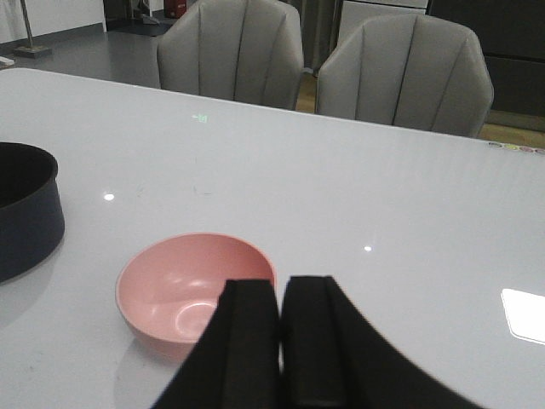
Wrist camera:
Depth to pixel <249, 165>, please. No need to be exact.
Pixel <249, 165> sits about 69 centimetres away.
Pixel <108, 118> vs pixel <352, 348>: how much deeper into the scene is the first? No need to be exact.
I'd say 73 centimetres.
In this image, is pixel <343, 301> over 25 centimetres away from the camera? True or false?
false
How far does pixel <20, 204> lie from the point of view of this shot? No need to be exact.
Roughly 40 centimetres from the viewpoint.
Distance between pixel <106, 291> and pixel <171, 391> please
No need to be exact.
Roughly 39 centimetres.
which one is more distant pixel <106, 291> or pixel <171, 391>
Pixel <106, 291> is further.
